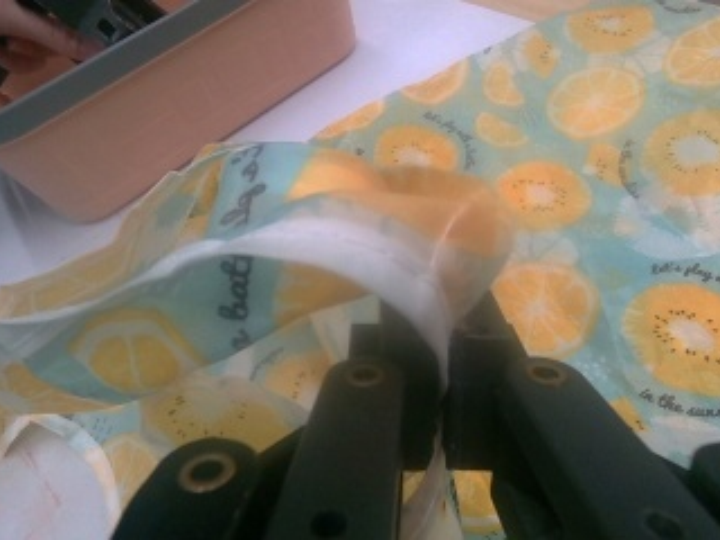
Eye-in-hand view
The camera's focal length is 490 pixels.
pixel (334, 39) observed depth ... 14 inches
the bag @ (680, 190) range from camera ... 8 inches
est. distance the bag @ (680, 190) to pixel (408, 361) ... 8 inches
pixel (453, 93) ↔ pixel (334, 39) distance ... 5 inches
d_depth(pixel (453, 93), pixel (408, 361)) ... 8 inches
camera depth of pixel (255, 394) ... 8 inches
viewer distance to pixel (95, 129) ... 11 inches
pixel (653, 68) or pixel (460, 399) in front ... Pixel (460, 399)
